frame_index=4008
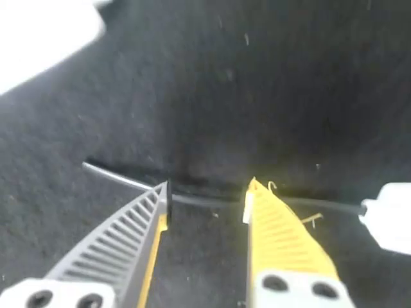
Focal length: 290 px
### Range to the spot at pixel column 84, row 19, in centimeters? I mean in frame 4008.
8.6 cm

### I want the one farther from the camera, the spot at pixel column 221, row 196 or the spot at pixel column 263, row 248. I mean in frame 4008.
the spot at pixel column 221, row 196

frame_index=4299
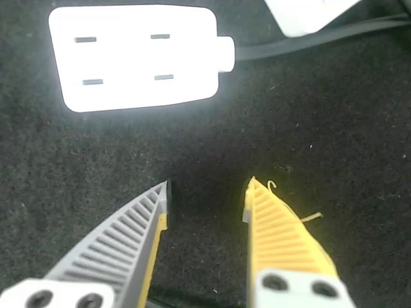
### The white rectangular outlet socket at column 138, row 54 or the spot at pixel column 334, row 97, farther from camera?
the spot at pixel column 334, row 97

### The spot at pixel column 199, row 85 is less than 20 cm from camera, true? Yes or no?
yes

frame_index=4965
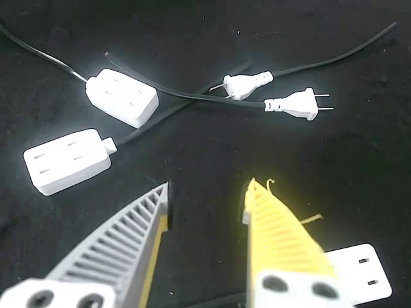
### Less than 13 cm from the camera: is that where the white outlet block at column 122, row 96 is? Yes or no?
no

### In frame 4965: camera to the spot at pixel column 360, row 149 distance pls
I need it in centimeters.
21.8 cm

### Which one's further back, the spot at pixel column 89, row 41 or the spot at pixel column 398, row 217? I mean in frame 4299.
the spot at pixel column 398, row 217

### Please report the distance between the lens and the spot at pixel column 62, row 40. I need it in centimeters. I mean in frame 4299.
8.3 cm

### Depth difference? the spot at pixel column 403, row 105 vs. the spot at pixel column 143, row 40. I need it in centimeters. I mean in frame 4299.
3.2 cm

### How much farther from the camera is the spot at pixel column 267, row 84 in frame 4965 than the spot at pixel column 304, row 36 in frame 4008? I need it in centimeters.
13.9 cm

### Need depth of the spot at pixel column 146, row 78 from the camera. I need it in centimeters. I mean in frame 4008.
11.0 cm

